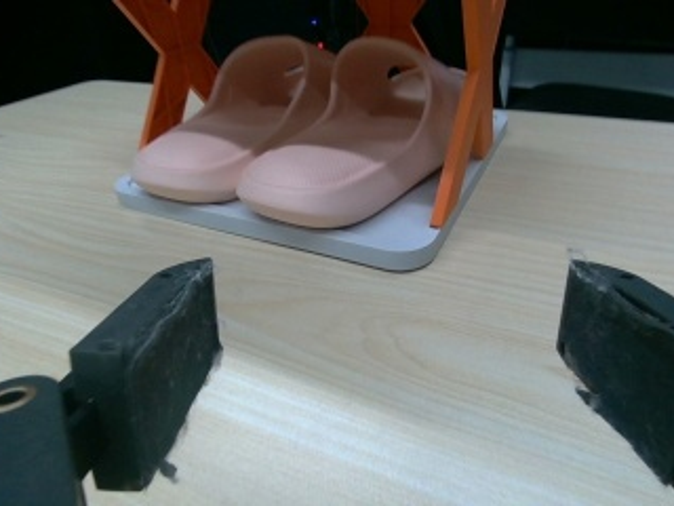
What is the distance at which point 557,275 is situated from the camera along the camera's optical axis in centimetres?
23.7

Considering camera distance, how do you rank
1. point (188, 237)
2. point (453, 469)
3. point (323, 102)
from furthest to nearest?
point (323, 102) → point (188, 237) → point (453, 469)

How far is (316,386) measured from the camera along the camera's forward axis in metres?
0.19

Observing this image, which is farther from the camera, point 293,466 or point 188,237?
point 188,237

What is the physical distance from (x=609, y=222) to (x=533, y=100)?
0.97 metres

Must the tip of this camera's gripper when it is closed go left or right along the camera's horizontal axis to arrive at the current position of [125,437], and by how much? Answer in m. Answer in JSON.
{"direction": "left", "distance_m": 0.041}

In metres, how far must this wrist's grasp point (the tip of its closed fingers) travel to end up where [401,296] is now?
0.12

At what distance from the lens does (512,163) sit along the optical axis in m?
0.36

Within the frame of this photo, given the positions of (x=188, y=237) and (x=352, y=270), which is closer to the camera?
(x=352, y=270)

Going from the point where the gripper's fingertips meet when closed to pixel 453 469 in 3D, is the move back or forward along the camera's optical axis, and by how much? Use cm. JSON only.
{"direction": "forward", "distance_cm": 4.2}

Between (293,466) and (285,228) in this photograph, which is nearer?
(293,466)

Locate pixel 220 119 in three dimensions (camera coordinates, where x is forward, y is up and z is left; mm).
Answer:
(354, 103, 90)

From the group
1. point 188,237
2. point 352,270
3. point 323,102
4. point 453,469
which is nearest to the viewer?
point 453,469

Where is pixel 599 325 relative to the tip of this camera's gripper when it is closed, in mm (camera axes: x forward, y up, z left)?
(-31, -7, -36)

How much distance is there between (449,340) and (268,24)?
1755 mm

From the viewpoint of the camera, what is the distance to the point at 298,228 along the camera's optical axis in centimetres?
26.6

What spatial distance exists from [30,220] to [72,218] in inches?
1.20

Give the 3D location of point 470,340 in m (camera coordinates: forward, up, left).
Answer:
(0.203, -0.039, -0.060)

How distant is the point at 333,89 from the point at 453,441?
259 millimetres

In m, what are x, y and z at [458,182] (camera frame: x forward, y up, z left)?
(0.266, 0.041, -0.071)

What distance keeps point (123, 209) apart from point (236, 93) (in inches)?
5.43

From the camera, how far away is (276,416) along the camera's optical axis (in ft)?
0.58

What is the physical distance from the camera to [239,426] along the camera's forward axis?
174mm

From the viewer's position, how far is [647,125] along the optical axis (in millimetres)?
409

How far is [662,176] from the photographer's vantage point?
1.063ft

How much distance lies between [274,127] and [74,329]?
18.7cm

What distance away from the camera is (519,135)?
403 mm
